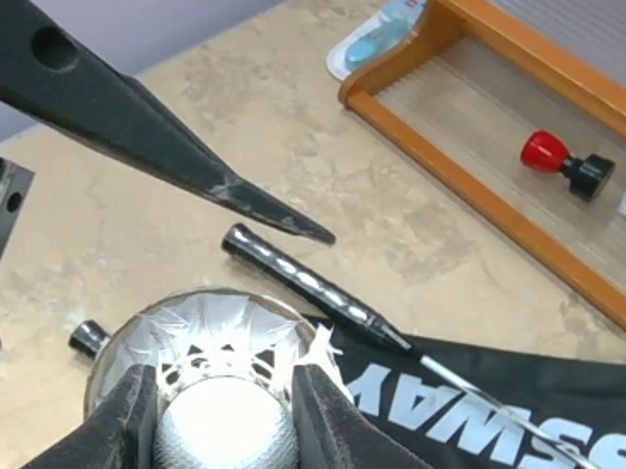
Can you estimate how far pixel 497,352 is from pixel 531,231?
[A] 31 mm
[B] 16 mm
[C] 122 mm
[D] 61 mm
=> C
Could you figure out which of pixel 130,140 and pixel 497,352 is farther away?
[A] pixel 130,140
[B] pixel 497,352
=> B
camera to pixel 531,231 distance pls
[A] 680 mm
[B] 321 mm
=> A
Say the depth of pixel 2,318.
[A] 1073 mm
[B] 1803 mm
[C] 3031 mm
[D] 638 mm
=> D
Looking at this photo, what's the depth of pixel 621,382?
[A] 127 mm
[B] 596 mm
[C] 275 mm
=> B
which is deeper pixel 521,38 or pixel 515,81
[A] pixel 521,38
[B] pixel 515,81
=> B
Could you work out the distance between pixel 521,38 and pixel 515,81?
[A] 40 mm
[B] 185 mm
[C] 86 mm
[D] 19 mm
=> B
